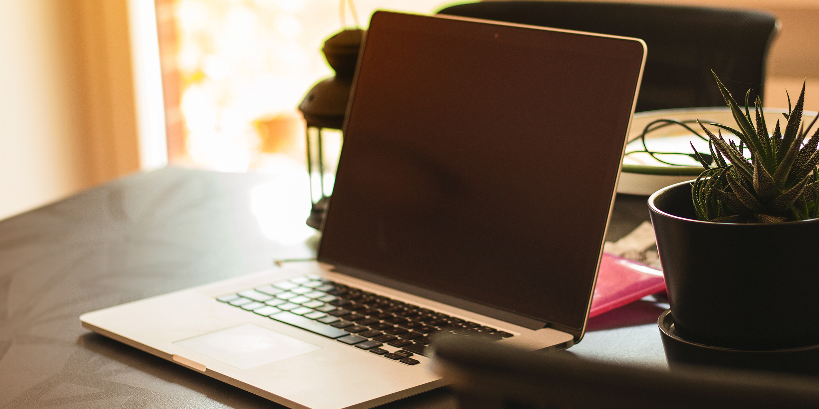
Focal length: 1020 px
Question: Is the laptop keyboard more than 30 centimeters from where the picture was taken?
Answer: Yes

Question: Depth reading at the metal lantern in cm?
Answer: 102.8 centimeters.

Question: Seen from the camera, which is farther off, the spot at [742, 59] or the black keyboard key located at [309, 325]?
Answer: The spot at [742, 59] is farther.

Question: Quick check: how far is the pink notebook located at [623, 283] from the metal lantern located at [328, 117] in cm?
Answer: Straight line: 34.5 centimeters.

Question: closest to cam between the spot at [683, 334] and the spot at [507, 286]?
Answer: The spot at [683, 334], I think.

Question: In this photo, does the laptop screen bezel lie less than 100 centimeters from the point the shot was taken from?
Answer: Yes

